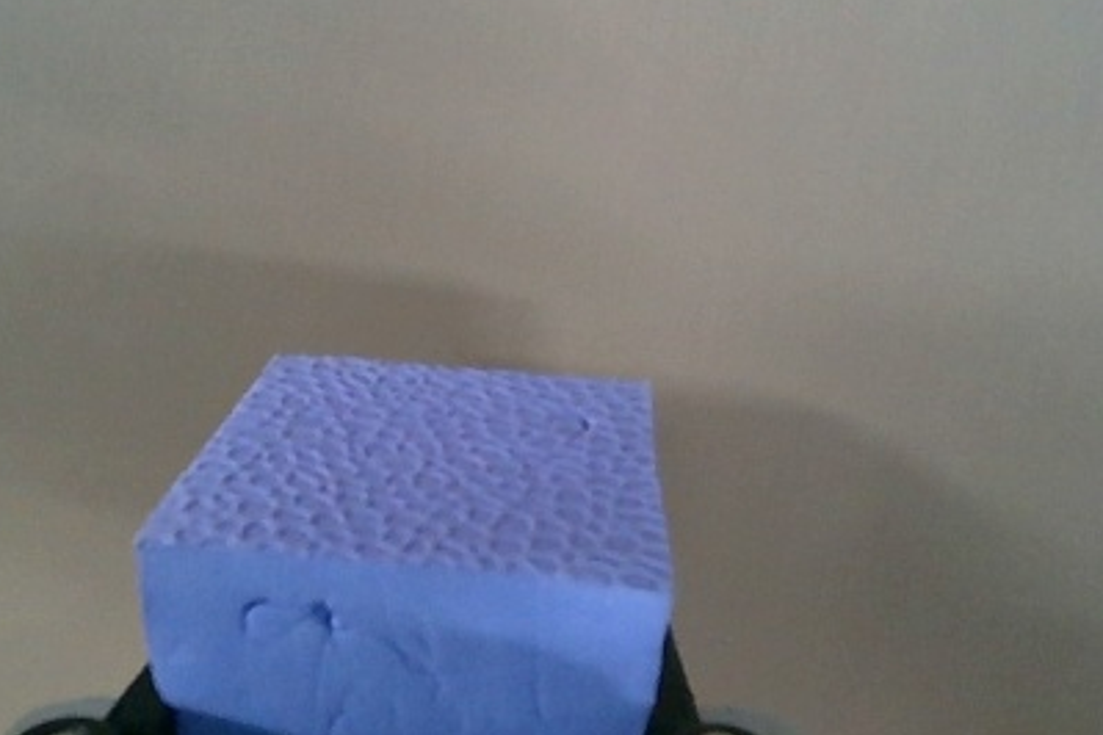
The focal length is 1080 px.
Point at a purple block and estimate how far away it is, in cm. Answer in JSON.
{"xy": [410, 562], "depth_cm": 11.1}
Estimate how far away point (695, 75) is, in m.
0.20
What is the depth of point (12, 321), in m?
0.24
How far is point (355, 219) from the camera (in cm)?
22.2
